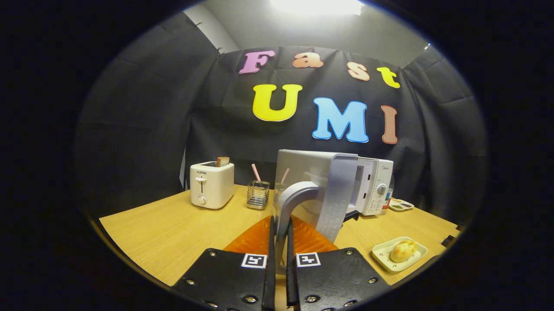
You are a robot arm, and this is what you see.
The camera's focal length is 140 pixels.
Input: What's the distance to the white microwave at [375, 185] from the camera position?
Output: The estimated depth of the white microwave at [375, 185] from the camera is 15.6 inches.
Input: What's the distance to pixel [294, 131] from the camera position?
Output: The estimated depth of pixel [294, 131] from the camera is 31.0 inches.
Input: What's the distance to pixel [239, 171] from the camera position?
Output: The estimated depth of pixel [239, 171] from the camera is 32.8 inches.
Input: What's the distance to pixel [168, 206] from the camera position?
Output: The estimated depth of pixel [168, 206] from the camera is 14.1 inches.
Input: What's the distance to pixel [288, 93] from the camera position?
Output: The estimated depth of pixel [288, 93] from the camera is 31.0 inches.
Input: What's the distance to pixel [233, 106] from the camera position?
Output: The estimated depth of pixel [233, 106] from the camera is 32.0 inches.
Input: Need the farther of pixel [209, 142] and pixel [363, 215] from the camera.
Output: Given pixel [209, 142] and pixel [363, 215], the farther one from the lens is pixel [209, 142].
